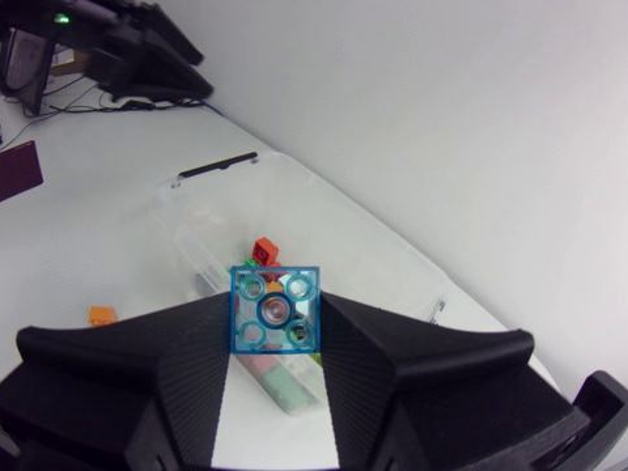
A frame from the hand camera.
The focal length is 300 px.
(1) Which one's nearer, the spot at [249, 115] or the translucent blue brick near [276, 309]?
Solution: the translucent blue brick near [276, 309]
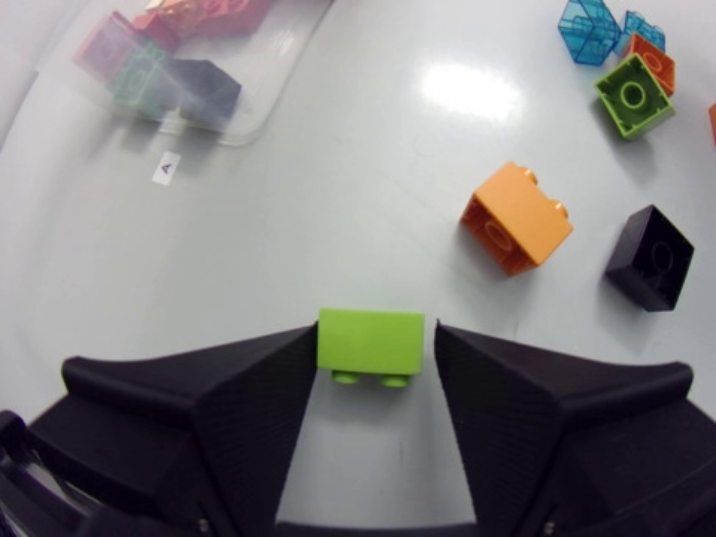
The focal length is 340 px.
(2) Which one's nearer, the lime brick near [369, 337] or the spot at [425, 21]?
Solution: the lime brick near [369, 337]
